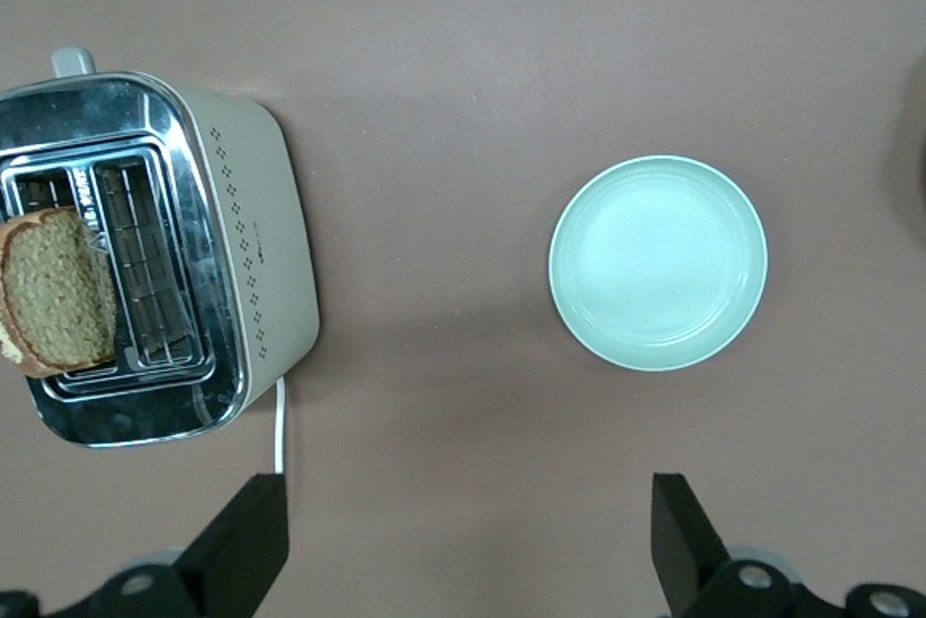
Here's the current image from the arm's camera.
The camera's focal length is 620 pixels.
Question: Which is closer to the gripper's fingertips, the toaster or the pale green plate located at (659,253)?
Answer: the toaster

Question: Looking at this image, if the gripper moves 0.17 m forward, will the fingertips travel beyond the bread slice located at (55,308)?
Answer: no

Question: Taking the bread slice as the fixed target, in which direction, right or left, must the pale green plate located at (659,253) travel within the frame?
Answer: left

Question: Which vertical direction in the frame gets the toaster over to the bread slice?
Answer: down

